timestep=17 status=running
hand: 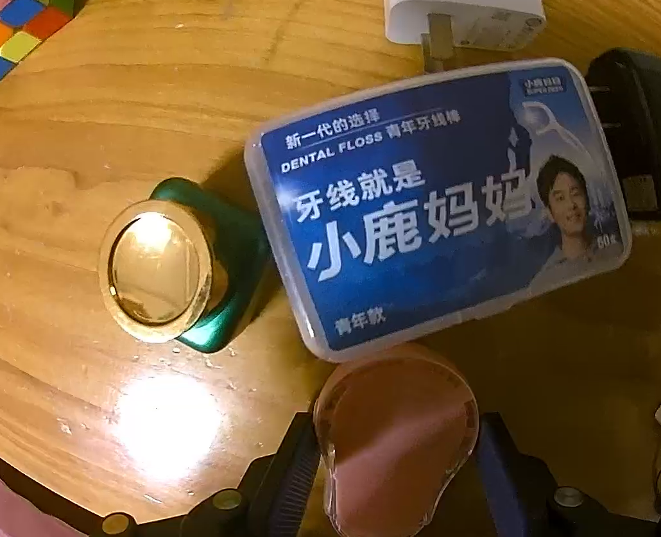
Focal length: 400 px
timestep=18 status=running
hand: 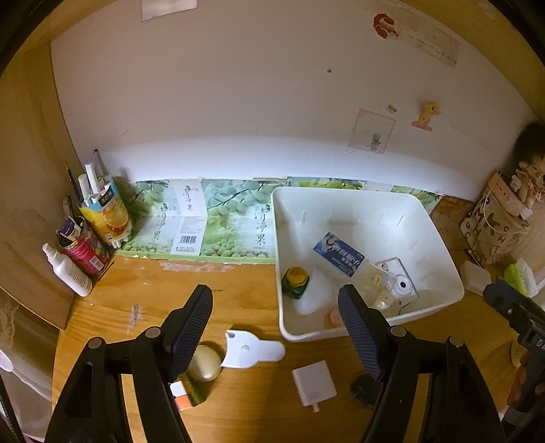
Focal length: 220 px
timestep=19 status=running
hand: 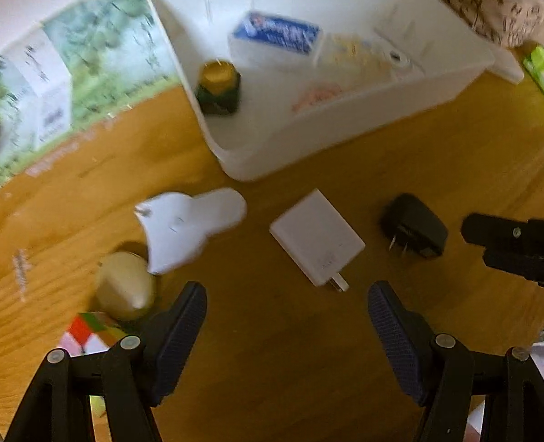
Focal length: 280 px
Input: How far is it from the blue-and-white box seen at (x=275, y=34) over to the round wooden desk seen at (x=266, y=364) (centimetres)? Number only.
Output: 29.4
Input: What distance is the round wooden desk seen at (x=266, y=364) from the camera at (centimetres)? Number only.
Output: 19.2
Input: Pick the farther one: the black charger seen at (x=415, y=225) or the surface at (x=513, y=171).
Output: surface at (x=513, y=171)
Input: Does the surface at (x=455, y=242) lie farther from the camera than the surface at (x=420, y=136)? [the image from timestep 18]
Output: yep
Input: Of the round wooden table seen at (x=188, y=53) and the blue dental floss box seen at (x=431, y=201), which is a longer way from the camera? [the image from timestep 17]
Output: round wooden table
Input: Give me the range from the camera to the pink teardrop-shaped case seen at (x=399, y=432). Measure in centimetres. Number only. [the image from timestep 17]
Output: 10.0
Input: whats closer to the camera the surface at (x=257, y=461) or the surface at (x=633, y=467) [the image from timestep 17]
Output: surface at (x=257, y=461)
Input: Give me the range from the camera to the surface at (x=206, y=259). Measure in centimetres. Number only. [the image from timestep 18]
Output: 36.7
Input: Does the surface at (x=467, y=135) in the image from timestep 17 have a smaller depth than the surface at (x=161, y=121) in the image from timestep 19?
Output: yep
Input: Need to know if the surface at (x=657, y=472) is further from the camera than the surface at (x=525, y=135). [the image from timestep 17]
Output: yep
